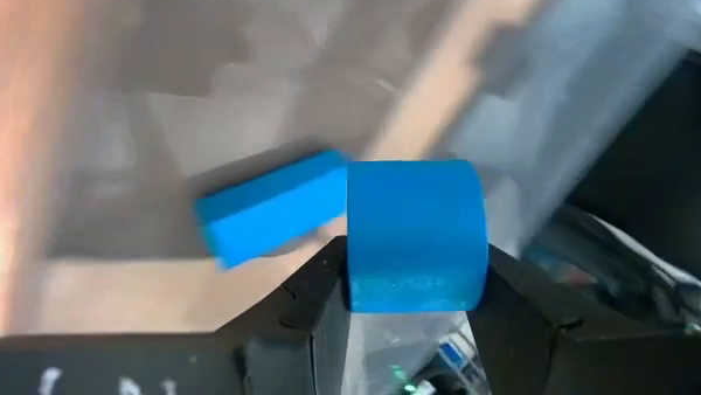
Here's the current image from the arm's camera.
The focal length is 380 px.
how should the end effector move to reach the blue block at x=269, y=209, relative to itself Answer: Left by 44 millimetres, up by 4 millimetres and forward by 24 millimetres
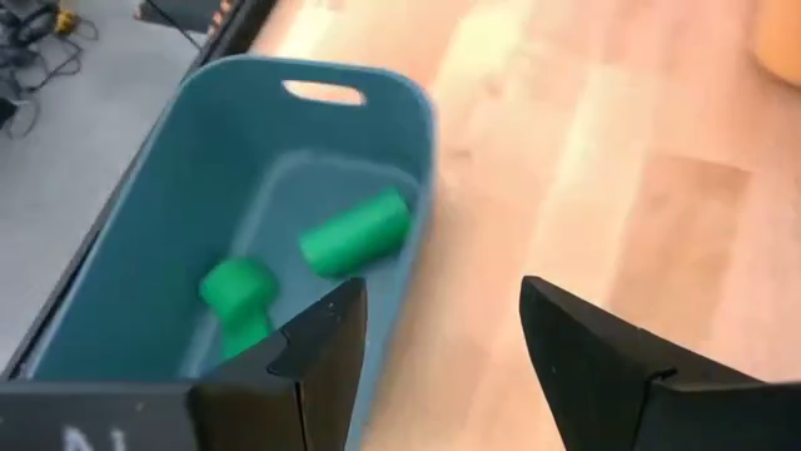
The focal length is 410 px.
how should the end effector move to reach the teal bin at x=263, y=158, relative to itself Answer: Left by 102 millimetres, up by 9 millimetres and forward by 167 millimetres
